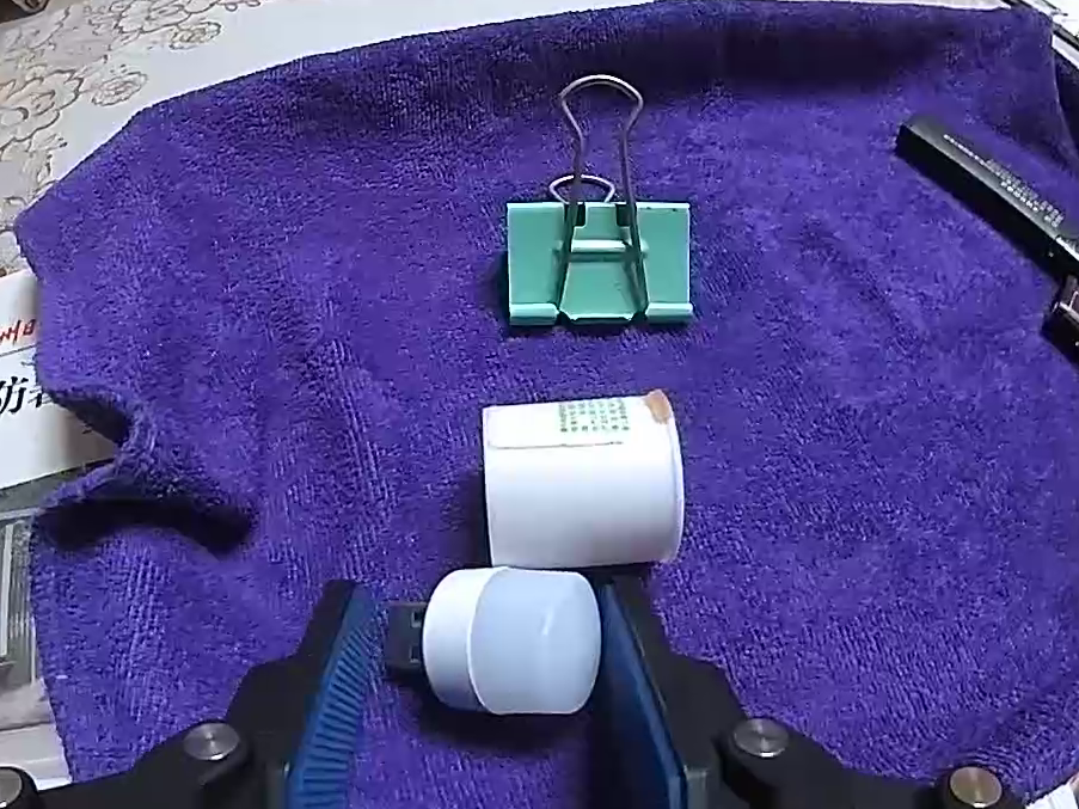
(1) As the image shows it, is the white bottle left or right of the purple towel seen at 795,363?
Solution: Left.
(2) If the robot picked up the small white cylinder and set it down at the green binder clip, would the object move farther from the camera or closer to the camera?
Solution: Farther.
(3) On the screen, which way vertically is the green binder clip from the white bottle? Up or down?
Solution: Up.
(4) Which way across the photo must the green binder clip be dragged so that it reaches the purple towel seen at 795,363? Answer right or left.
Solution: Right.
